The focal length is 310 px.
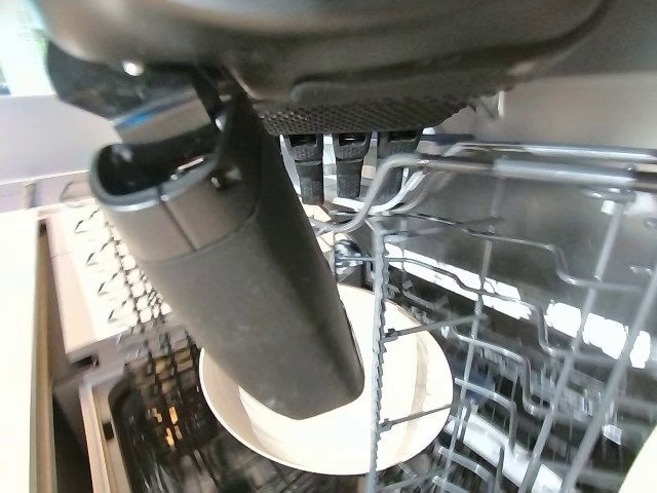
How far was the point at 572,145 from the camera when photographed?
0.508 feet

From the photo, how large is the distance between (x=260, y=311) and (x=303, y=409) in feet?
0.149

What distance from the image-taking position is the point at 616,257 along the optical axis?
0.560 feet

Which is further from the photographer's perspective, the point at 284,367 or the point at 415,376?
the point at 415,376

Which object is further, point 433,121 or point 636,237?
point 636,237

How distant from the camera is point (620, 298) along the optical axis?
176mm

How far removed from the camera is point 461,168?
0.112 metres

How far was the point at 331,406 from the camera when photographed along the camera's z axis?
92mm

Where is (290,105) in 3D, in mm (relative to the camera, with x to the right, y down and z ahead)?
(-8, -30, 61)

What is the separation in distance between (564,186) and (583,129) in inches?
1.18

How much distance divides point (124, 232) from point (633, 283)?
229 millimetres

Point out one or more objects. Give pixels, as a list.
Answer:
- plate (411, 402)

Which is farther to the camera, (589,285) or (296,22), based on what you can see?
(589,285)

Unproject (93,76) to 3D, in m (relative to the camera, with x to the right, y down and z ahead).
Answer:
(-0.034, -0.026, 0.045)

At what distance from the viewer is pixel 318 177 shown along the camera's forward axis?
0.501 ft

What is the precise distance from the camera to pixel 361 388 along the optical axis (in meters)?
0.097

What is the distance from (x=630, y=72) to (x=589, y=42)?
0.073 ft

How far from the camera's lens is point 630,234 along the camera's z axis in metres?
0.161
